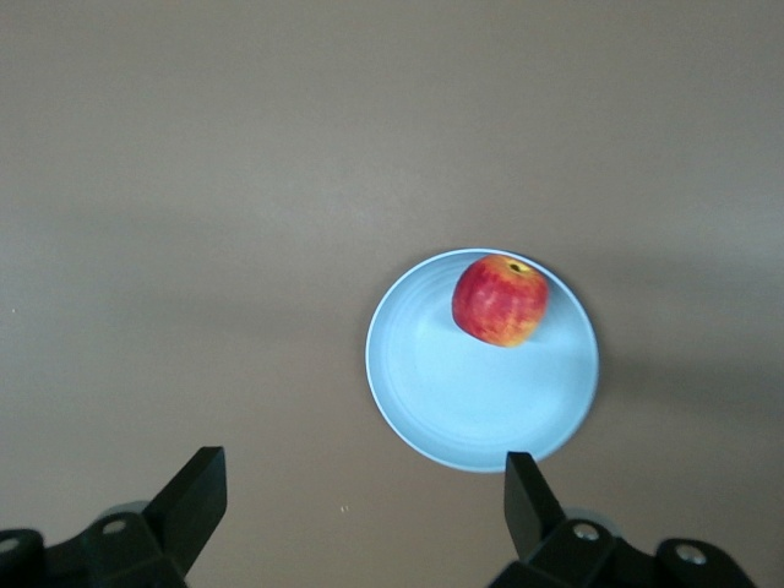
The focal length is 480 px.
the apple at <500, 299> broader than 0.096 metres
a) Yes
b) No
b
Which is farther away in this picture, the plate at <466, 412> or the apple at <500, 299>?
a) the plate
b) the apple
a
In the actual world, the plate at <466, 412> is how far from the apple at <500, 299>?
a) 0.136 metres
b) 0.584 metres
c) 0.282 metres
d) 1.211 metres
a
